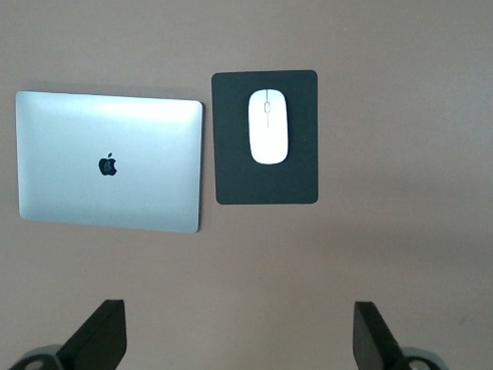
<question>Grasp planning: width of the silver laptop?</question>
<answer>My estimate is 20.9 centimeters.</answer>
<question>Estimate the actual length of the mouse.</question>
<answer>Estimated 11.2 centimeters.</answer>
<question>How wide does the mouse measure?</question>
<answer>About 5.8 centimeters across.</answer>
<question>Whats the length of the silver laptop</question>
<answer>It comes to about 30.2 centimeters.</answer>
<question>Report the depth value at the silver laptop.</question>
<answer>I'd estimate 62.3 centimeters.</answer>
